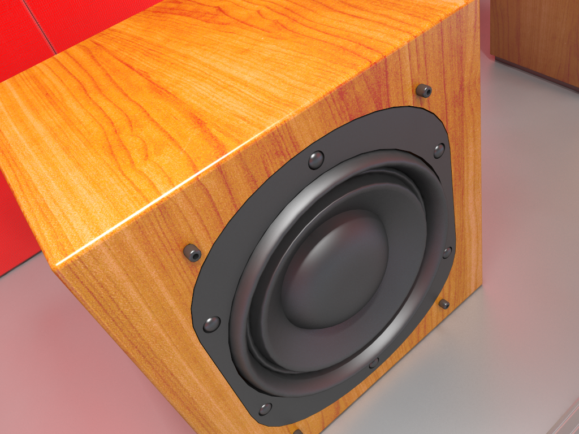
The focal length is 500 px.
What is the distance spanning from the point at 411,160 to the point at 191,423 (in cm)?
28

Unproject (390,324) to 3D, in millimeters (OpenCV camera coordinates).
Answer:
(106, 113, 526)

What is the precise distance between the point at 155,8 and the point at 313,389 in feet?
1.47

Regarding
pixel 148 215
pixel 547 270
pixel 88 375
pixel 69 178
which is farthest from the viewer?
pixel 88 375

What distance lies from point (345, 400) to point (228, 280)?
258 mm

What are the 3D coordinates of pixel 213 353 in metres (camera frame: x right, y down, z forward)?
(-0.06, 0.10, 0.38)

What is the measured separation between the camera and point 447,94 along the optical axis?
412 millimetres

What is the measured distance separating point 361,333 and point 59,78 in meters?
0.39

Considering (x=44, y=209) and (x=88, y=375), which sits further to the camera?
(x=88, y=375)

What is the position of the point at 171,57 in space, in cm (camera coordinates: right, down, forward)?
(-11, -14, 45)

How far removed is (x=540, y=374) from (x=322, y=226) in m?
0.30

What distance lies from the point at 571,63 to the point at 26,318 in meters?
0.97

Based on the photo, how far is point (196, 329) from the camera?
1.18 ft

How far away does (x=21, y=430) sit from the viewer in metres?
0.64

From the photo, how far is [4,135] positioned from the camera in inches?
16.6

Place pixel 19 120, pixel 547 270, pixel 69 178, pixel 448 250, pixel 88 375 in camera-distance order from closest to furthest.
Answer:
pixel 69 178 < pixel 19 120 < pixel 448 250 < pixel 547 270 < pixel 88 375

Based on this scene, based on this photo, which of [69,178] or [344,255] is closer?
[69,178]

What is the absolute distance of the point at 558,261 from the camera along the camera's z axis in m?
0.61

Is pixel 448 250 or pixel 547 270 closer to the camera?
pixel 448 250

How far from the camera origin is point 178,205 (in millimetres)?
305

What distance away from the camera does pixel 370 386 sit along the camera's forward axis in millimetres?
561

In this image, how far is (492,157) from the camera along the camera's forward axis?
0.78m

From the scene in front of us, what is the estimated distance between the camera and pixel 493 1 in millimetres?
898
